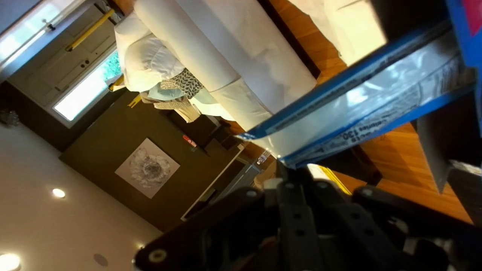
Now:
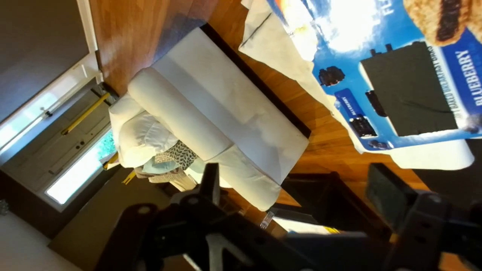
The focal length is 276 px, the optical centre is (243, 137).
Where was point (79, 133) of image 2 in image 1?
[83, 51]
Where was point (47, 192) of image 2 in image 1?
[55, 107]
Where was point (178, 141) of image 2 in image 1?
[185, 69]
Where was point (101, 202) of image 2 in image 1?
[107, 123]
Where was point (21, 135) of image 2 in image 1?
[24, 47]
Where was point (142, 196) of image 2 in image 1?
[148, 122]
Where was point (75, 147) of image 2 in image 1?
[80, 66]
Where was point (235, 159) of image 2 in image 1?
[240, 93]
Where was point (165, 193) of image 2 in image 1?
[170, 120]
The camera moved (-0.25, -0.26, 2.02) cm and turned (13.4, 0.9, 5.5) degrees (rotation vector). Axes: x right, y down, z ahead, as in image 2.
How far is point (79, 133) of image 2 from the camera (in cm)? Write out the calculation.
Match in image 1: (83, 51)
Lens distortion: small
Without the rotation = (83, 51) rotated by (-13.4, -0.9, -5.5) degrees = (79, 133)
Disparity in x = 79 − 79 = 0 px, too small to triangulate
Depth ≈ 492.5 cm
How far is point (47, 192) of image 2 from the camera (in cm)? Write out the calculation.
Match in image 1: (55, 107)
Lens distortion: small
Without the rotation = (55, 107) rotated by (-13.4, -0.9, -5.5) degrees = (48, 191)
Disparity in x = 48 − 47 = 1 px, too small to triangulate
Depth ≈ 472.2 cm
